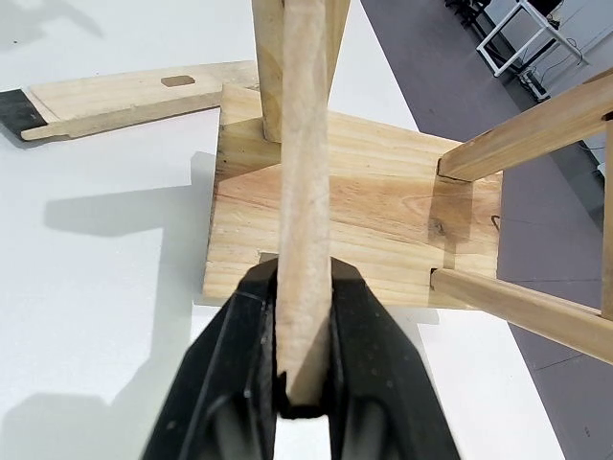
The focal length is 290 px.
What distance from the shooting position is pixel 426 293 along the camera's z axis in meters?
0.189

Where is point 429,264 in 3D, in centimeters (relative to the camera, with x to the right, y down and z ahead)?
(8.1, 1.2, 18.9)

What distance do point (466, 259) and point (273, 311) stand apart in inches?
6.98

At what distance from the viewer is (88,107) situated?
0.204 m

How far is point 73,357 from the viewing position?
15.4cm

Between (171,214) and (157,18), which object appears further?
(157,18)

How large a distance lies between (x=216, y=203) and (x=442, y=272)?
0.474 feet

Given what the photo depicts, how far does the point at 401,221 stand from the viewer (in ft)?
0.610

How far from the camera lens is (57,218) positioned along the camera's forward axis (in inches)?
7.10

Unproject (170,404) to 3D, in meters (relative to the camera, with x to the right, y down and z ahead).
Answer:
(-0.023, 0.027, 0.050)

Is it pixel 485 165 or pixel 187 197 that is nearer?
pixel 485 165

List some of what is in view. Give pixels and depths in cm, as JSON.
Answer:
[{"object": "seat board", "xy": [383, 220], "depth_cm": 18.2}]

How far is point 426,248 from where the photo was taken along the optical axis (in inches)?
7.47

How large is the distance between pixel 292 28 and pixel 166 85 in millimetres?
218

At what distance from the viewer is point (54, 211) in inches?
7.14

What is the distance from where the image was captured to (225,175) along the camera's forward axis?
0.543ft

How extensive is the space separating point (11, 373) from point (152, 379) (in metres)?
0.065

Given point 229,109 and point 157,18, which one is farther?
point 157,18
